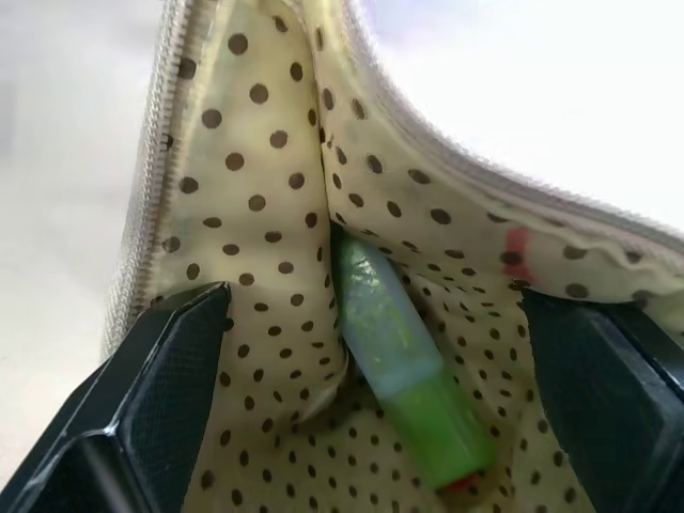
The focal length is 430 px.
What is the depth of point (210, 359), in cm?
9.0
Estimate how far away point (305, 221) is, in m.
0.10
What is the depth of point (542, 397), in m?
0.09
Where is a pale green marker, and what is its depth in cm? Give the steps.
Position in the image: (402, 369)
Edges: (332, 242), (466, 476)
Size in pixels = sqrt((466 - 332)^2 + (476 - 242)^2) = 270 px
Actual size: about 6.9 cm
Distance = focal length * actual size / size in pixels = 430 * 6.9 / 270 = 11.0 cm
